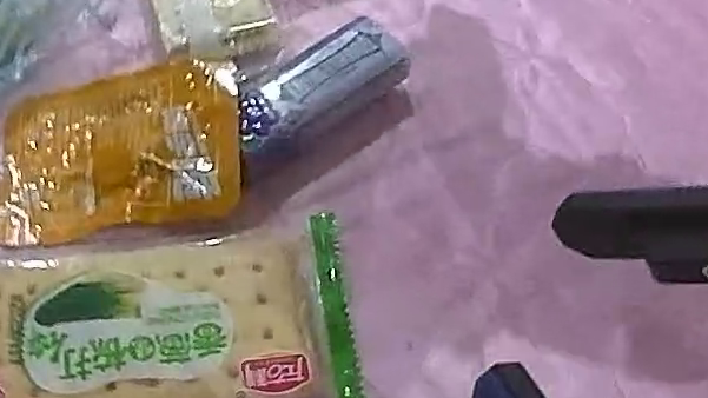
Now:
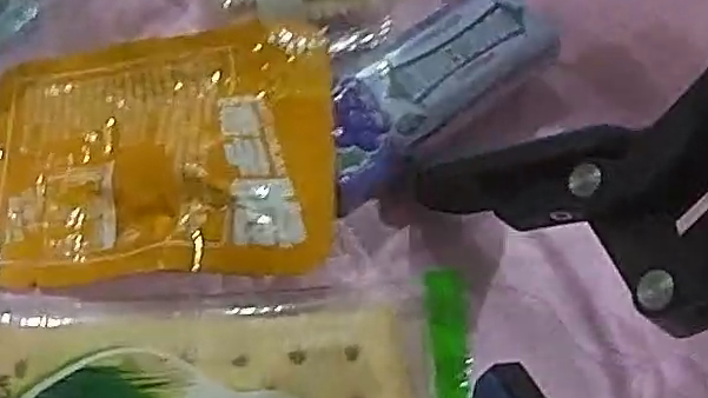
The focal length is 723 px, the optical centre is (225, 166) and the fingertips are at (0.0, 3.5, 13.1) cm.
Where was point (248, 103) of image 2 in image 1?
[181, 110]
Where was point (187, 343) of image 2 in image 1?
[144, 265]
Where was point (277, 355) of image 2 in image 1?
[205, 269]
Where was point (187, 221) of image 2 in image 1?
[142, 190]
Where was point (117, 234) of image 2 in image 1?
[95, 204]
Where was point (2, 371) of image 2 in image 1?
[19, 292]
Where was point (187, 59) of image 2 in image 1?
[141, 86]
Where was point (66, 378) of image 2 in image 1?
[63, 291]
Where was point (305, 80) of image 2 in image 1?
[220, 92]
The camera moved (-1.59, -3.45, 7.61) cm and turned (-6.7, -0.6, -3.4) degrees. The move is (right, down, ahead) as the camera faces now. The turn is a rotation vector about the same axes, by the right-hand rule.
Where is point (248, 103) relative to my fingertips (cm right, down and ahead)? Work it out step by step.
In image 1: (181, 110)
Lens distortion: small
With the camera's turn undone = (181, 110) rotated by (6.7, 0.6, 3.4) degrees = (194, 22)
Shift in y = 22 − 103 = -81 px
Pixels from centre = 22 − 166 = -144 px
Depth = (focal length × move down − pixels from centre × move ahead) / shift = (723 × (-3.45) − (-144) × 7.61) / (-81) = (-2494.35 − (-1095.84)) / (-81) = -1398.51 / (-81) = 17.3 cm
Right of the camera = (x − centre x) × depth / focal length = (248 − 225) × 17.3 / 723 = 0.6 cm
Down from the camera = (y − centre y) × depth / focal length = (103 − 166) × 17.3 / 723 = -1.5 cm
From the fingertips = (right, down, depth) − fingertips = (0.6, -1.5, 17.3) − (0.0, 3.5, 13.1) = (0.6, -5.0, 4.2) cm
Between the fingers? no
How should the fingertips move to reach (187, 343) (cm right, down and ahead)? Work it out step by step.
In image 1: (144, 265)
Lens distortion: small
With the camera's turn undone = (144, 265) rotated by (6.7, 0.6, 3.4) degrees = (149, 175)
Shift in y = 175 − 343 = -168 px
Pixels from centre = 175 − 166 = 9 px
Depth = (focal length × move down − pixels from centre × move ahead) / shift = (723 × (-3.45) − 9 × 7.61) / (-168) = (-2494.35 − 68.49) / (-168) = -2562.84 / (-168) = 15.3 cm
Right of the camera = (x − centre x) × depth / focal length = (187 − 225) × 15.3 / 723 = -0.8 cm
Down from the camera = (y − centre y) × depth / focal length = (343 − 166) × 15.3 / 723 = 3.7 cm
From the fingertips = (right, down, depth) − fingertips = (-0.8, 3.7, 15.3) − (0.0, 3.5, 13.1) = (-0.8, 0.2, 2.2) cm
Between the fingers? no
